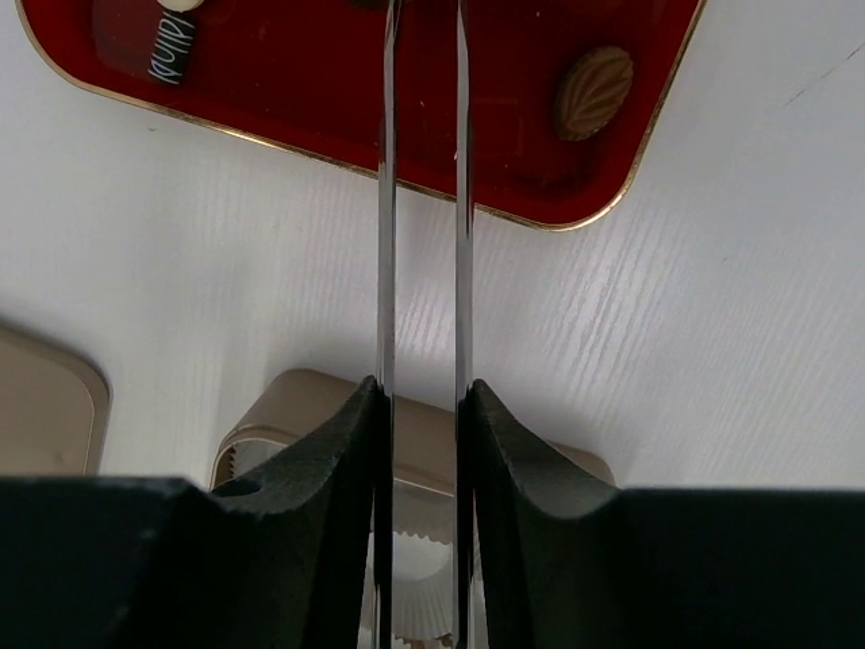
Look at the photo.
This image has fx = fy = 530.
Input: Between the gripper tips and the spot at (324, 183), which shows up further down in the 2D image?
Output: The gripper tips
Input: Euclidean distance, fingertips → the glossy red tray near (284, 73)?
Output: Roughly 14.6 cm
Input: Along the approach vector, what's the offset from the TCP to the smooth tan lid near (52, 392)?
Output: Roughly 6.5 cm
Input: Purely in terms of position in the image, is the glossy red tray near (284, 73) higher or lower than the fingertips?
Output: Higher
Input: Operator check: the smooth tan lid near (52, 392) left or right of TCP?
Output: Left
